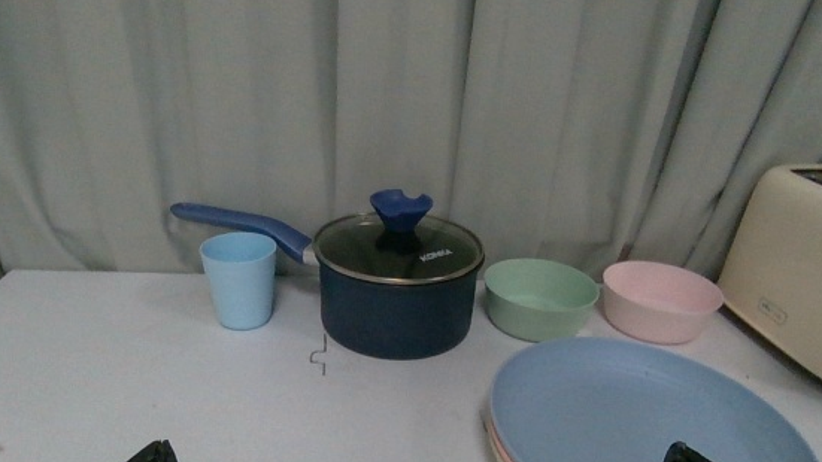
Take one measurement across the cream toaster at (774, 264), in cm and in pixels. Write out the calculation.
Physical span: about 18.1 cm
Edges: (774, 167), (774, 345)
Apparent span = 345 - 167 = 178 px
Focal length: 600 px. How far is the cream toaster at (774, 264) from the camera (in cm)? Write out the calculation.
Depth = focal length * physical span / apparent span = 600 * 18.1 / 178 = 61.0 cm
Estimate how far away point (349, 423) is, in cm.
49.5
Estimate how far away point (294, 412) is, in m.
0.508
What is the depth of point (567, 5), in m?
0.529
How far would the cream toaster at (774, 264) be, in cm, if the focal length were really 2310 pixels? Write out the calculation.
Depth = focal length * physical span / apparent span = 2310 * 18.1 / 178 = 234.9 cm
